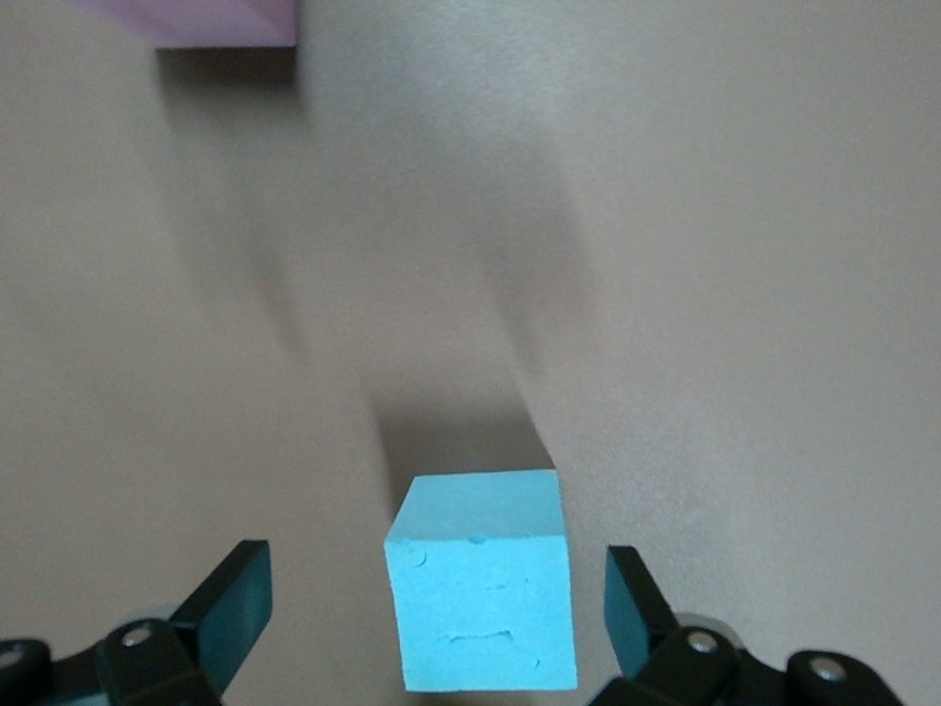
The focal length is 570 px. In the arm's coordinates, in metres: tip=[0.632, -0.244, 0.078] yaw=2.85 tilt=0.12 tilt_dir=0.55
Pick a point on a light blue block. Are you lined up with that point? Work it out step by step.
Light blue block: pixel (475, 543)
Going straight down, the gripper lands at: (454, 517)
Offset right in the image: about 0.008 m
Offset up in the image: about -0.003 m
Image right, in the arm's axes = (cos(yaw), sin(yaw)) = (cos(2.85), sin(2.85)) = (-0.958, 0.287)
Image up, in the arm's axes = (-sin(yaw), cos(yaw)) = (-0.287, -0.958)
Move = offset right * image right + offset up * image up = 0.008 * (-0.958, 0.287) + (-0.003) * (-0.287, -0.958) = (-0.007, 0.005) m
Goal = tip + move = (0.632, -0.244) + (-0.007, 0.005) = (0.625, -0.239) m
Distance to move = sqrt((-0.007)^2 + 0.005^2) = 0.009 m
Lined up (within 0.02 m)? 0.009 < 0.02, so yes
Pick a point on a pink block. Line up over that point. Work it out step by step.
Pink block: pixel (168, 22)
Going straight down, the gripper lands at: (454, 517)
Offset right in the image: about -0.098 m
Offset up in the image: about 0.173 m
Image right, in the arm's axes = (cos(yaw), sin(yaw)) = (cos(2.85), sin(2.85)) = (-0.958, 0.287)
Image up, in the arm's axes = (-sin(yaw), cos(yaw)) = (-0.287, -0.958)
Move = offset right * image right + offset up * image up = -0.098 * (-0.958, 0.287) + 0.173 * (-0.287, -0.958) = (0.044, -0.194) m
Goal = tip + move = (0.632, -0.244) + (0.044, -0.194) = (0.676, -0.438) m
Distance to move = sqrt(0.044^2 + (-0.194)^2) = 0.199 m
Lined up already (within 0.02 m)? 0.199 >= 0.02, so no
